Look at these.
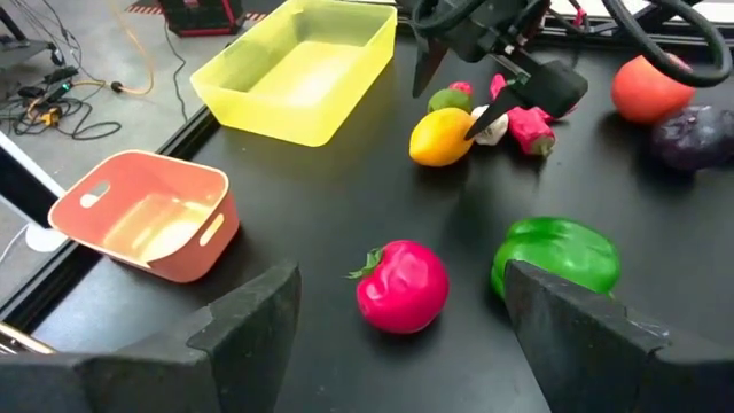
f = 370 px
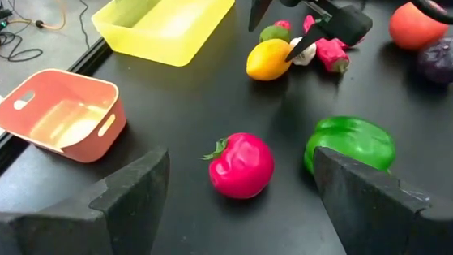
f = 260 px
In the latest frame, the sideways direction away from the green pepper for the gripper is left.
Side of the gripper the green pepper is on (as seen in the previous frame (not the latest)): right
